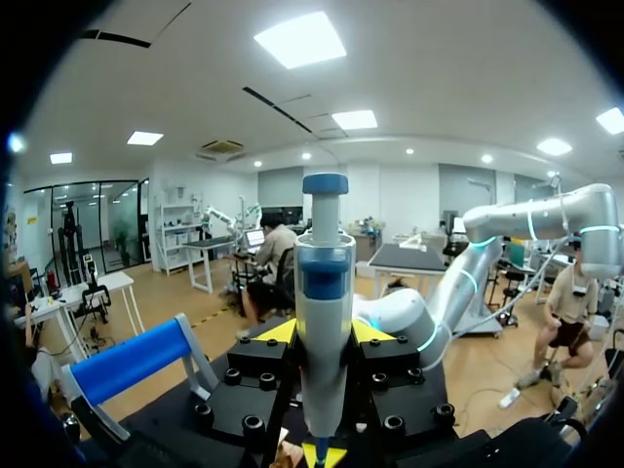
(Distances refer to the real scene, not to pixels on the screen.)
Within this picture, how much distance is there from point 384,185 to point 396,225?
1057 mm

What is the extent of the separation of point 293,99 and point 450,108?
2.040 m

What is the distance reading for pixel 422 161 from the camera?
14.671ft

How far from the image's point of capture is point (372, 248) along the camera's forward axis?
397.6 cm

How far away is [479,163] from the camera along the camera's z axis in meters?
3.634

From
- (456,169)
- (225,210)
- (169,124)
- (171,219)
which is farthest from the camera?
(225,210)

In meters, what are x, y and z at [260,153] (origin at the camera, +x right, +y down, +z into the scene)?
(-1.349, -2.008, 4.169)

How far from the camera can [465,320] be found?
1772 mm

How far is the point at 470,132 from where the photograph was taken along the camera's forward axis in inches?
92.90

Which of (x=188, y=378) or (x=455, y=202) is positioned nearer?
(x=188, y=378)

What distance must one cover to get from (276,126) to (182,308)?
10.182 feet

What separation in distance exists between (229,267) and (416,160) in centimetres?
503.5

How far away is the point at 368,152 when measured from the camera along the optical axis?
423.0 cm

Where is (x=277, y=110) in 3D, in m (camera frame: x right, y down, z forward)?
(-0.606, -1.830, 2.379)

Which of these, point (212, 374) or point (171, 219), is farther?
point (171, 219)

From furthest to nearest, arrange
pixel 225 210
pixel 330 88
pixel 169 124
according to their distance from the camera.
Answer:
pixel 225 210 > pixel 169 124 > pixel 330 88

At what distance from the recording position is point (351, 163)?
5035 mm

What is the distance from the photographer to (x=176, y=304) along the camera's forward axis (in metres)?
2.319

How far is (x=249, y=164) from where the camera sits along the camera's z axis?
499.5 centimetres

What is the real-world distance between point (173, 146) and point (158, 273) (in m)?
2.703

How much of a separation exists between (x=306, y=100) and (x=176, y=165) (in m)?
3.614

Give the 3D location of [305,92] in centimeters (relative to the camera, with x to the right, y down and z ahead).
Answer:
(-18.4, -176.5, 193.6)

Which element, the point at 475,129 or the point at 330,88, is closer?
the point at 330,88
